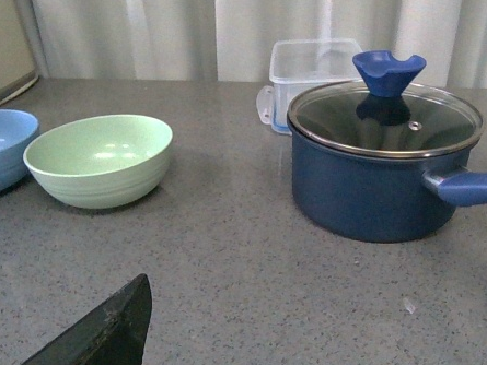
Operator: How far away from the viewer does the green bowl at (101, 162) sit?
Robot: 47.8 centimeters
Operator: Should you shift left or right to be lined up with the green bowl at (101, 162)?
Robot: left
